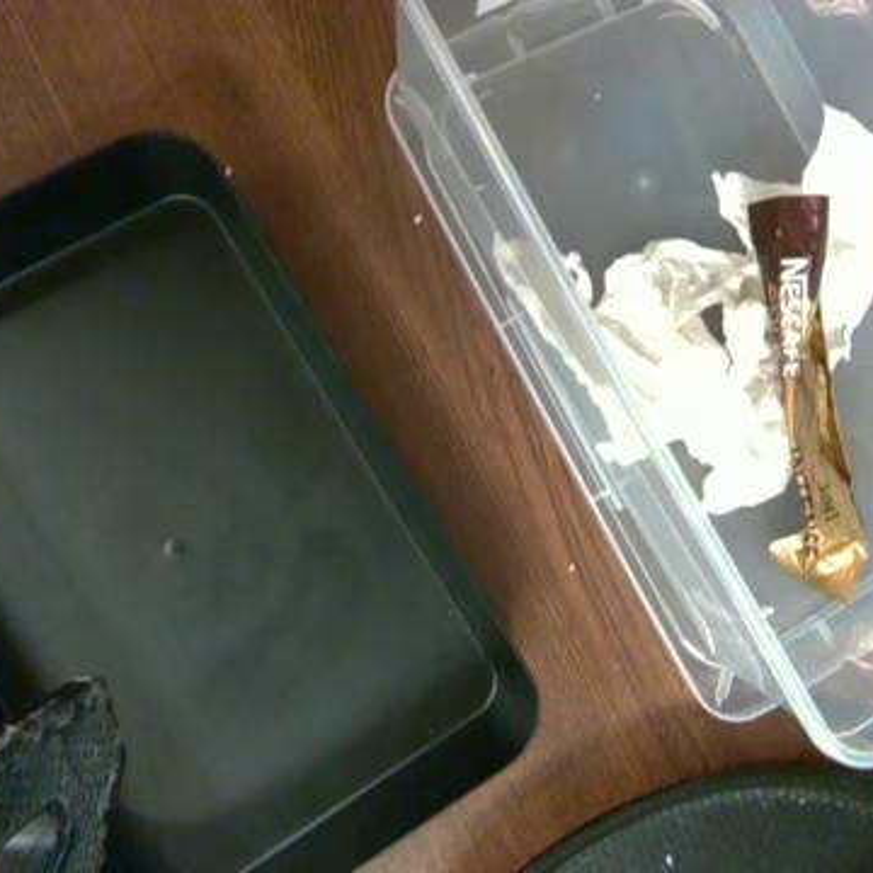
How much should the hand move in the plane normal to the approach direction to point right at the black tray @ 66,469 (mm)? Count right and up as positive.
(-174, -74)

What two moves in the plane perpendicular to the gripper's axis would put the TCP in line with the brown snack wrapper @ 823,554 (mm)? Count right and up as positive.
(+135, -121)

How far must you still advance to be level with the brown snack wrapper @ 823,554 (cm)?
21.2

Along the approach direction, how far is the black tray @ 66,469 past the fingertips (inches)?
7.9

